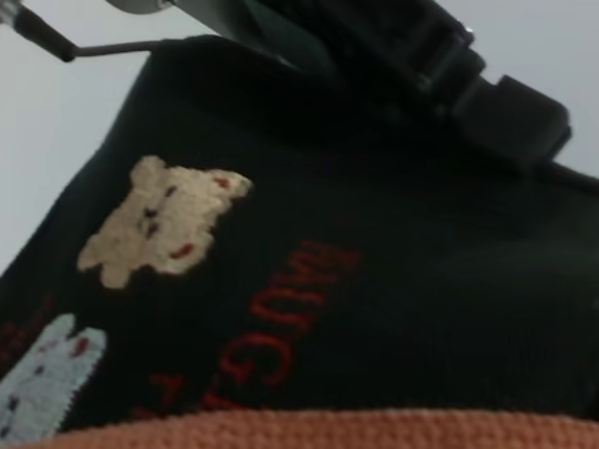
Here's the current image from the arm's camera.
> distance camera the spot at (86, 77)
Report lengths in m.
Maybe 0.727 metres.
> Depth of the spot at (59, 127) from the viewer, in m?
0.740 metres from the camera.
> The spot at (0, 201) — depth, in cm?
That's 75.6 centimetres.
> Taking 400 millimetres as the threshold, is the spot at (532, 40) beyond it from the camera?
yes
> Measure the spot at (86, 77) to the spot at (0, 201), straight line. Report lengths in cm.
It's about 14.0 centimetres.
